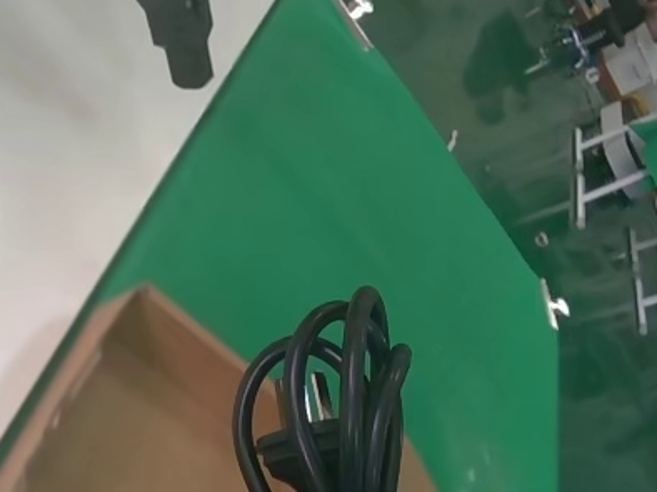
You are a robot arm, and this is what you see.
What's the camera depth reading for the spot at pixel x=637, y=439? No need to be exact. Reply in plain English.

Roughly 314 cm.

What's the camera depth reading for the spot at pixel x=652, y=326? No need to be exact. Reply in plain English.

Roughly 398 cm.

What's the camera depth reading for the spot at pixel x=471, y=336? No need to be exact. Reply in plain English.

Roughly 70 cm.

What's the camera depth reading for the spot at pixel x=30, y=389? No need to be exact. Reply in plain English.

Roughly 32 cm.

What's the camera depth reading for the spot at pixel x=57, y=396? No need to be exact. Reply in plain English.

Roughly 28 cm.

